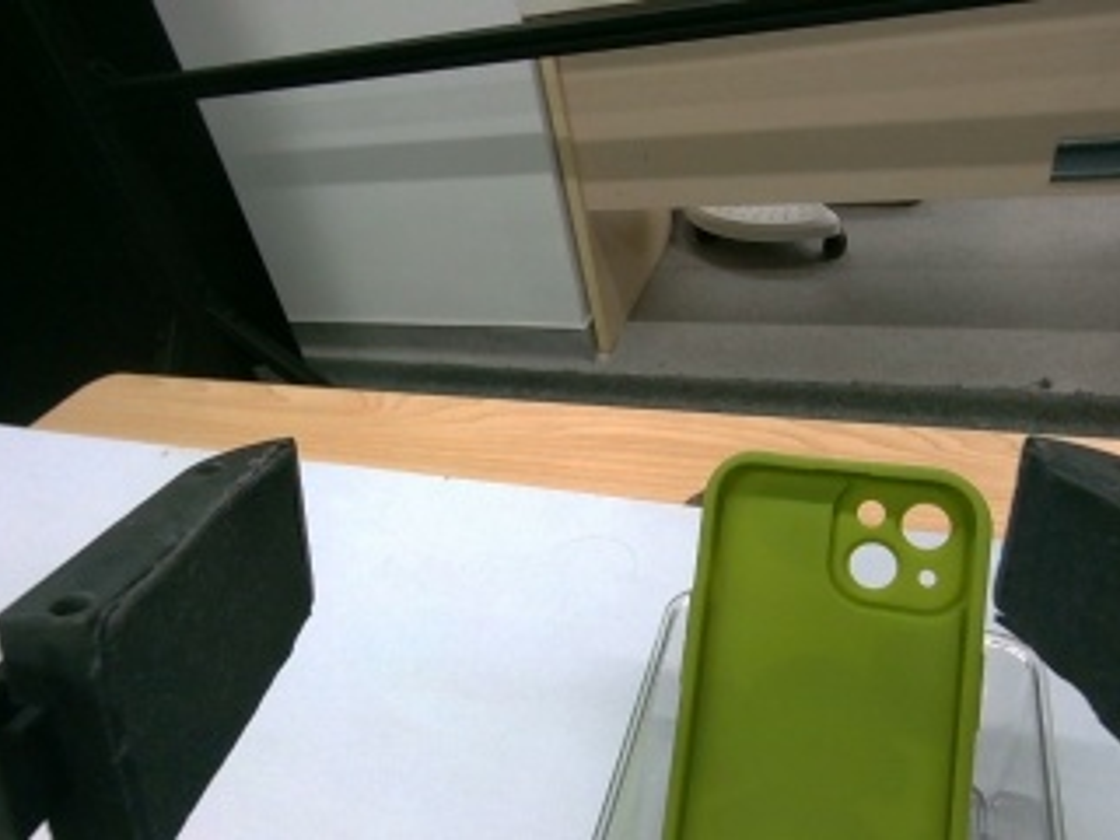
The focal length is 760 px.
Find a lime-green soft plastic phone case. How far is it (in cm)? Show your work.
Position in the image: (827, 715)
Endpoints: (689, 644), (978, 669)
Span in the image = sqrt((978 - 689)^2 + (669 - 644)^2) = 290 px
Physical span ≈ 7.5 cm
Distance from the camera = focal length * physical span / span in the image = 760 * 7.5 / 290 = 19.7 cm
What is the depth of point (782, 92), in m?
1.219
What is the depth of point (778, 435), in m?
0.422
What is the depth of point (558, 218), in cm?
148.0
